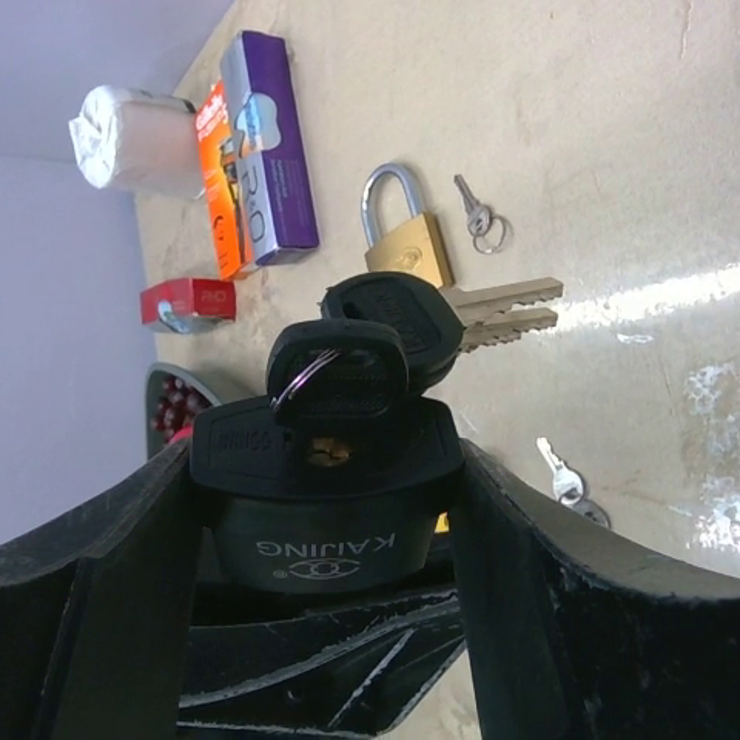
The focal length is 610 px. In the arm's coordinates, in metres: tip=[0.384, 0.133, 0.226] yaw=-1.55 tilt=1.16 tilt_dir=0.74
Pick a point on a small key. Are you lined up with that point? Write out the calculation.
Small key: pixel (566, 481)
Going straight down, the gripper lands at: (729, 391)
Gap right in the image ≈ -0.079 m
Gap up in the image ≈ -0.058 m
Image right, in the arm's axes = (cos(yaw), sin(yaw)) = (cos(-1.55), sin(-1.55)) = (0.021, -1.000)
Image up, in the arm's axes = (-sin(yaw), cos(yaw)) = (1.000, 0.021)
Move = gap right * image right + gap up * image up = -0.079 * (0.021, -1.000) + (-0.058) * (1.000, 0.021) = (-0.060, 0.078) m
Goal = tip + move = (0.384, 0.133) + (-0.060, 0.078) = (0.324, 0.211) m
Length of the move = sqrt((-0.060)^2 + 0.078^2) = 0.098 m
Lined up (within 0.02 m)? 0.098 >= 0.02, so no
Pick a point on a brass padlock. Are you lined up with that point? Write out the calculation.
Brass padlock: pixel (412, 247)
Going straight down, the gripper lands at: (729, 391)
Gap right in the image ≈ -0.182 m
Gap up in the image ≈ 0.076 m
Image right, in the arm's axes = (cos(yaw), sin(yaw)) = (cos(-1.55), sin(-1.55)) = (0.021, -1.000)
Image up, in the arm's axes = (-sin(yaw), cos(yaw)) = (1.000, 0.021)
Move = gap right * image right + gap up * image up = -0.182 * (0.021, -1.000) + 0.076 * (1.000, 0.021) = (0.072, 0.184) m
Goal = tip + move = (0.384, 0.133) + (0.072, 0.184) = (0.456, 0.317) m
Length of the move = sqrt(0.072^2 + 0.184^2) = 0.198 m
Lined up (within 0.02 m)? 0.198 >= 0.02, so no
